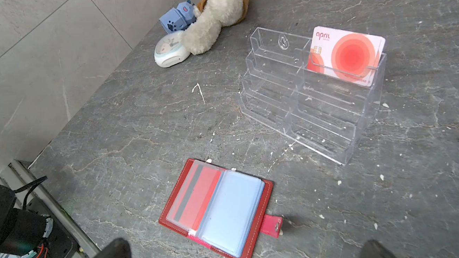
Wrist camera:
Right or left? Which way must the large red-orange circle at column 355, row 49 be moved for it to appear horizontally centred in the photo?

left

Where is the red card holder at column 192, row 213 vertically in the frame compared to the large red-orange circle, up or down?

down

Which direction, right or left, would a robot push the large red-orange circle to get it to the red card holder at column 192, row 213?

left

